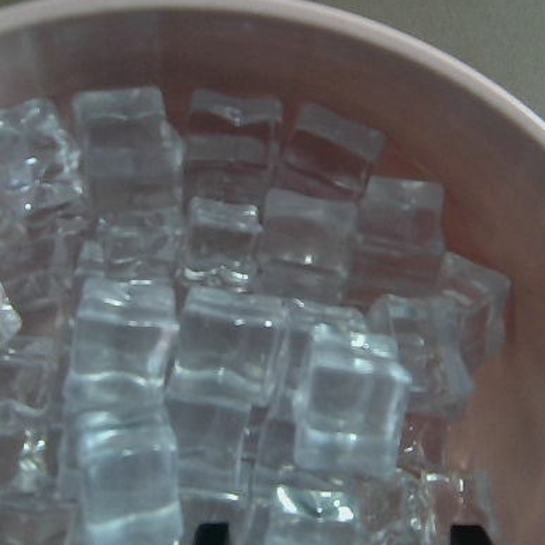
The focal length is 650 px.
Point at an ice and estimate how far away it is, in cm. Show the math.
Location: (330, 157)
Edges: (287, 141), (368, 174)
Apparent span = sqrt((368 - 287)^2 + (174 - 141)^2) = 87 px
Physical span: about 2.2 cm
Depth = focal length * physical span / apparent span = 650 * 2.2 / 87 = 16.4 cm
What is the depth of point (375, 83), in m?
0.130
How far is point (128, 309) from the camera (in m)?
0.156
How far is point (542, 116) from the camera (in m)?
0.212
